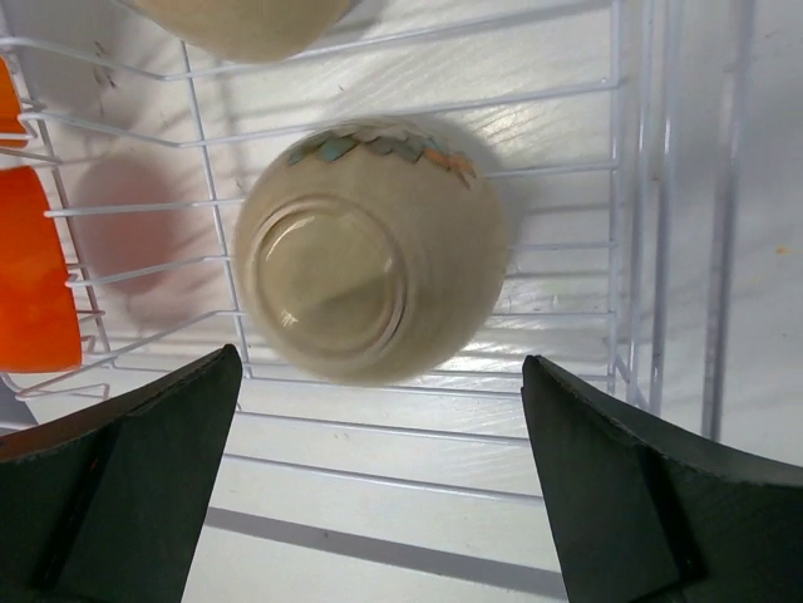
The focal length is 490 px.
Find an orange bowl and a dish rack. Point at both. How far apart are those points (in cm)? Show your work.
Orange bowl: at (40, 333), depth ≈ 23.0 cm
Dish rack: at (604, 327), depth ≈ 23.0 cm
Offset across the image ≈ 26.6 cm
Depth offset = 23.0 - 23.0 = 0.0 cm
Straight-line distance = √(offset across the image² + depth offset²) = √(26.6² + 0.0²) = 26.6 cm
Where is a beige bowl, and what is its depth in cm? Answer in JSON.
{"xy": [372, 241], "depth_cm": 15.4}
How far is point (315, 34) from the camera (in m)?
0.201
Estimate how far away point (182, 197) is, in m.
0.287
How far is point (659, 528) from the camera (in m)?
0.071
